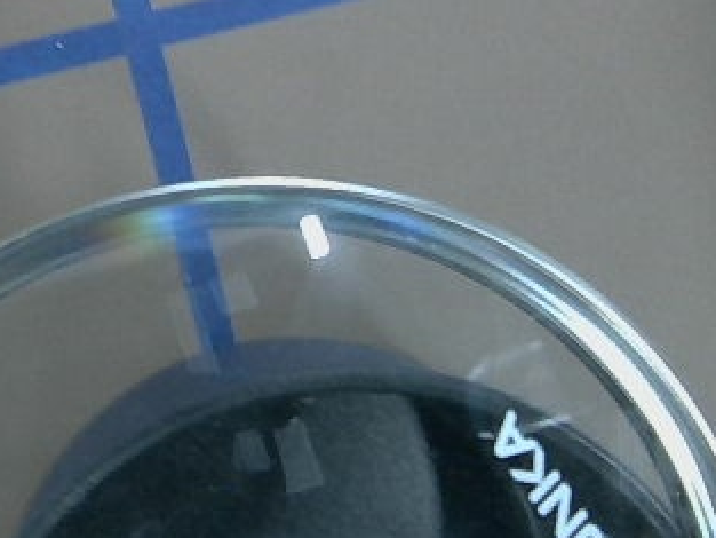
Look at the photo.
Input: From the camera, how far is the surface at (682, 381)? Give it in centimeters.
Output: That's 32.9 centimeters.
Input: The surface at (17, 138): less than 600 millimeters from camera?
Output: yes
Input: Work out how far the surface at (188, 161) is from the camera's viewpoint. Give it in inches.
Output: I'd say 11.5 inches.
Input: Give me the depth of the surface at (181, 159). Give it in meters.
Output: The camera is 0.292 meters from the surface at (181, 159).
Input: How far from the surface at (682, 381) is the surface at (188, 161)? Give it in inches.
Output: 6.2 inches
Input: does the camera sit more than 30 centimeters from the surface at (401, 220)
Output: no
